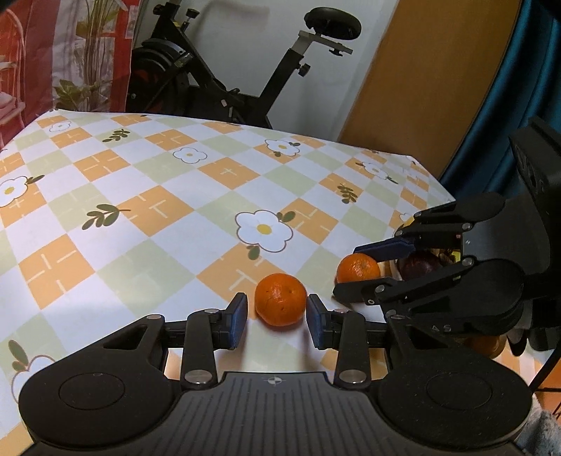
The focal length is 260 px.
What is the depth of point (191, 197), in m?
0.25
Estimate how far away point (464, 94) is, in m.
0.46
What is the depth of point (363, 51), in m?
0.90
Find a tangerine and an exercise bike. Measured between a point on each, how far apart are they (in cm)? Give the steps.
Tangerine: at (281, 295), depth ≈ 16.2 cm
Exercise bike: at (162, 64), depth ≈ 81.5 cm
Difference in the image plane ≈ 86.5 cm
Depth difference = 81.5 - 16.2 = 65.3 cm
Total distance = √(difference in the image plane² + depth difference²) = √(86.5² + 65.3²) = 108.4 cm
